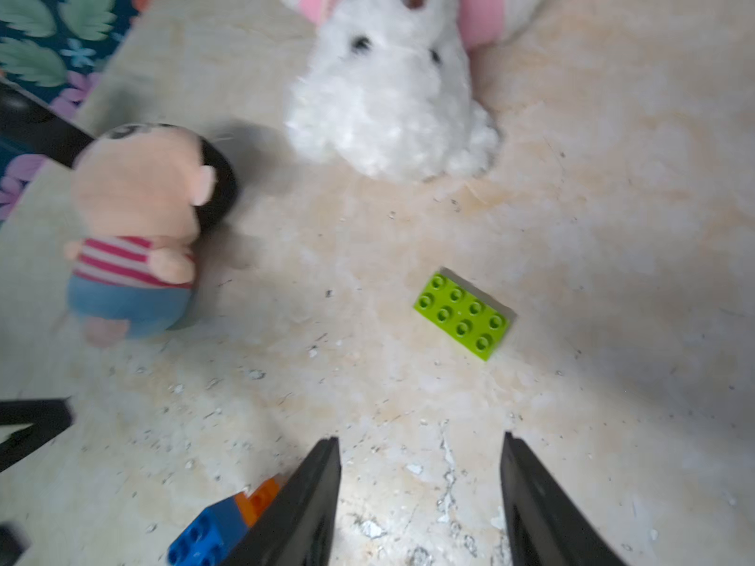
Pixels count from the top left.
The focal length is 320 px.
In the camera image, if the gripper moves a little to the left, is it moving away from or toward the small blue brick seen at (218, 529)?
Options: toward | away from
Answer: toward
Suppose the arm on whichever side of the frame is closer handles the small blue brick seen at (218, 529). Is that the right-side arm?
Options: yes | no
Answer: no
